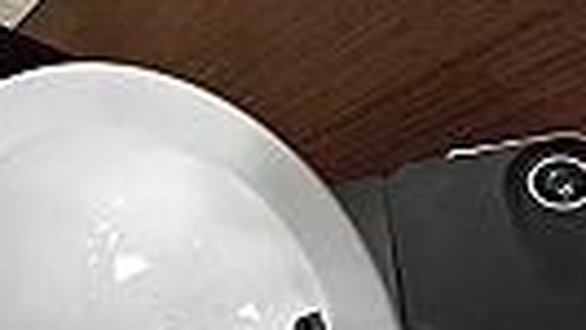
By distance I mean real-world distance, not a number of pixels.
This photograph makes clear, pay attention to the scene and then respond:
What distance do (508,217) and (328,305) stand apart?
34.9 cm

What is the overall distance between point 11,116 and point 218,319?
0.360 feet

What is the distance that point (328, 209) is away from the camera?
4.95 inches

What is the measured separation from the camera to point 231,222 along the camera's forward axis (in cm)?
14.9

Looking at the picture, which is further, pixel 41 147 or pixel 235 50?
pixel 235 50

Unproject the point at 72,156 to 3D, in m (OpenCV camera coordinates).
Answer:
(-0.086, -0.003, 0.153)

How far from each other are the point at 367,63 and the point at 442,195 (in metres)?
0.361

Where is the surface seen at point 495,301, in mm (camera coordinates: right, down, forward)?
(201, 136, 404)

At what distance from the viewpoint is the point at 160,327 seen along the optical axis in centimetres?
16.0

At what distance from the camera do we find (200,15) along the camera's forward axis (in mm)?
996

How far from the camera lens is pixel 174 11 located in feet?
3.407

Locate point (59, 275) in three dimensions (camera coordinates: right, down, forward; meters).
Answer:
(-0.097, 0.046, 0.163)

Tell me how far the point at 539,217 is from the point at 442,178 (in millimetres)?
102

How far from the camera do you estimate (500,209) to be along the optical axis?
16.58 inches

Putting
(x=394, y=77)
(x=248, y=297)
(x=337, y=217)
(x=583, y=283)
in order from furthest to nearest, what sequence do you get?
(x=394, y=77), (x=583, y=283), (x=248, y=297), (x=337, y=217)

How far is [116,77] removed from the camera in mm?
133

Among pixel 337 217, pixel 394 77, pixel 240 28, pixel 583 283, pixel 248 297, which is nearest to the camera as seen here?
pixel 337 217

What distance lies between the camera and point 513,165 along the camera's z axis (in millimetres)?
426

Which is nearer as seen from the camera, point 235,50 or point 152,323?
point 152,323

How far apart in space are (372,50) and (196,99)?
656 millimetres

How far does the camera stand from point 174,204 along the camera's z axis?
0.158 m

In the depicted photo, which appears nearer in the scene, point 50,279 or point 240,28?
point 50,279

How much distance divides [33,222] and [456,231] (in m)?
0.400
